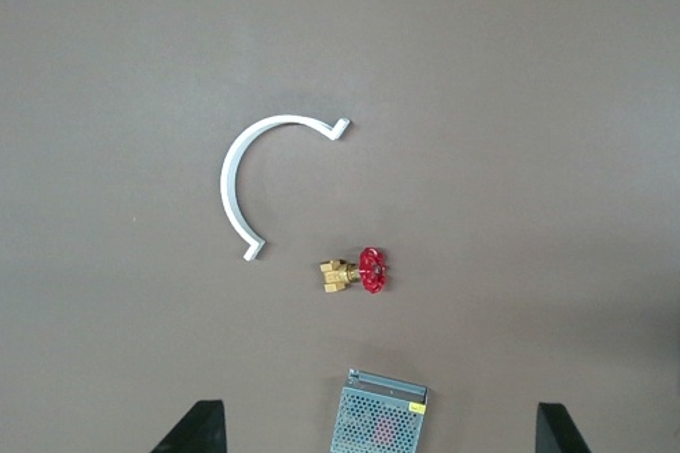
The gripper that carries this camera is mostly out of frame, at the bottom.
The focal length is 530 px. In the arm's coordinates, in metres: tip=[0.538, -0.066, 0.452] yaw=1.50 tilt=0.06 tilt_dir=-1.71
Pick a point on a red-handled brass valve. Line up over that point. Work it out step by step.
Red-handled brass valve: pixel (342, 274)
Going straight down, the gripper lands at: (428, 252)
Error right in the image ≈ -0.099 m
Error up in the image ≈ -0.020 m
Image right, in the arm's axes = (cos(yaw), sin(yaw)) = (cos(1.50), sin(1.50)) = (0.071, 0.997)
Image up, in the arm's axes = (-sin(yaw), cos(yaw)) = (-0.997, 0.071)
Move = error right × image right + error up × image up = -0.099 × (0.071, 0.997) + (-0.020) × (-0.997, 0.071) = (0.013, -0.100) m
Goal = tip + move = (0.538, -0.066) + (0.013, -0.100) = (0.551, -0.166) m
Distance to move = √(0.013² + (-0.100)²) = 0.101 m
Lined up already (within 0.02 m)? 0.101 ≥ 0.02, so no
